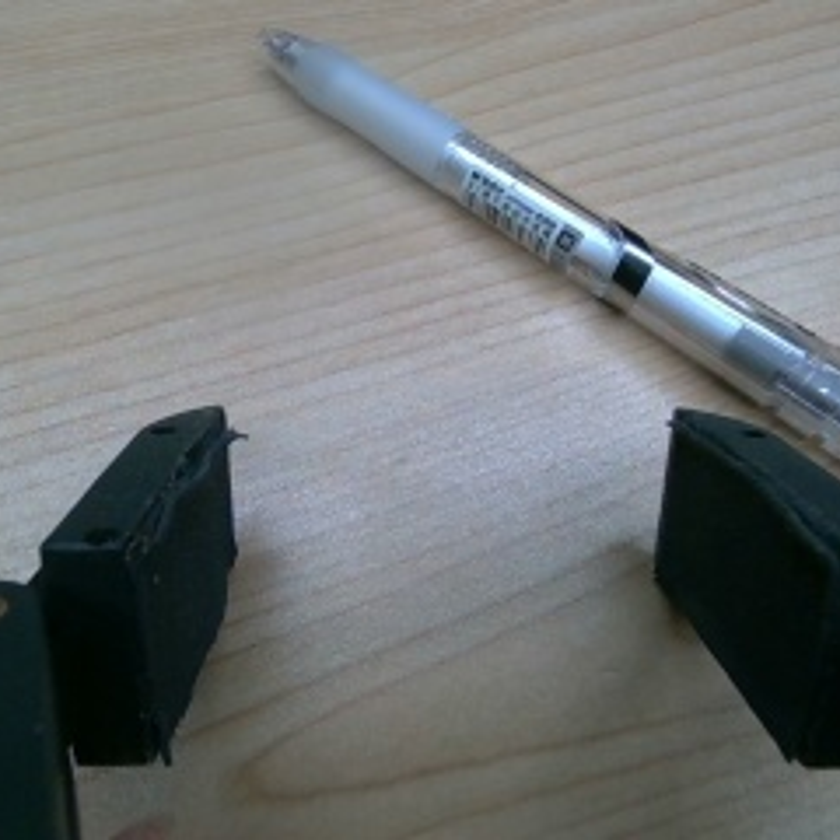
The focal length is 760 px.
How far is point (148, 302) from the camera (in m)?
0.130
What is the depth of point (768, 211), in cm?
14.1
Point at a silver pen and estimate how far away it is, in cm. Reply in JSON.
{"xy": [834, 397], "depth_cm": 11.2}
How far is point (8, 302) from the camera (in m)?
0.130
